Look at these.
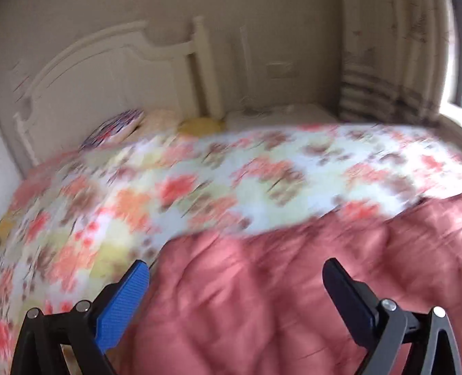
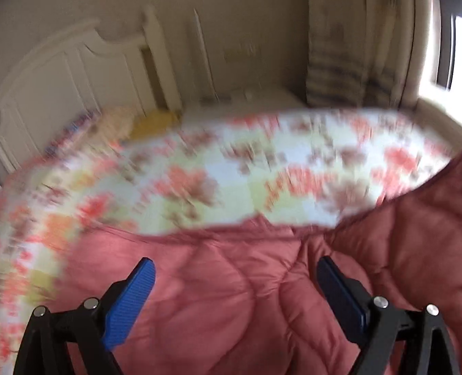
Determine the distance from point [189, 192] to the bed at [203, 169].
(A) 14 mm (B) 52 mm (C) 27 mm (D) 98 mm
(B)
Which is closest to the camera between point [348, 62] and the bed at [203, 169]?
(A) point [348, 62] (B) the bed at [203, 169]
(B)
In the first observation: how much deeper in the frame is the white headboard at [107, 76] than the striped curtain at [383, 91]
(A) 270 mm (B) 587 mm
(A)
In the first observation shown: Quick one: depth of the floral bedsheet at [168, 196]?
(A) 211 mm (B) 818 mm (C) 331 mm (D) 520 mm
(C)
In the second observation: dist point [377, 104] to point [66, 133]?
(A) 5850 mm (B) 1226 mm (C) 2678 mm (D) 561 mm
(B)
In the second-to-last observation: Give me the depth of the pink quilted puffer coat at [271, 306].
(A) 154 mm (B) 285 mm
(A)
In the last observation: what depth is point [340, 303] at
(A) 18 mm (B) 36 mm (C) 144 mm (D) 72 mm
(D)
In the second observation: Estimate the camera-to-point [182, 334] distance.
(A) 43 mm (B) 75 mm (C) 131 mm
(C)
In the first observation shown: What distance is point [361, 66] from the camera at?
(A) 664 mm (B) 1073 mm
(A)
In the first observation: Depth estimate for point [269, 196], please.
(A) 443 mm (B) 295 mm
(B)
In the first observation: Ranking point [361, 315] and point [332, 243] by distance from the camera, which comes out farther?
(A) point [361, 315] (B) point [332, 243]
(B)
